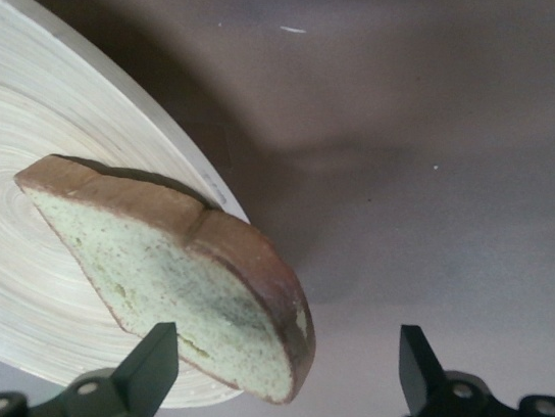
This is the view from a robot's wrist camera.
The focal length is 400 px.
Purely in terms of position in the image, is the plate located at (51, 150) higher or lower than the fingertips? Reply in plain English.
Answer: The plate located at (51, 150) is higher in the image.
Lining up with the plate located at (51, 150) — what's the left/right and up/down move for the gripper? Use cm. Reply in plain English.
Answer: 12cm to the left and 8cm up, roughly.
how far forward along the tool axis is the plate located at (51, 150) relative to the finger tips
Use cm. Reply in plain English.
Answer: Roughly 4cm ahead of the tips.
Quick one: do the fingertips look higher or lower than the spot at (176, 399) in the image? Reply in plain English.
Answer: The fingertips are higher in the image.
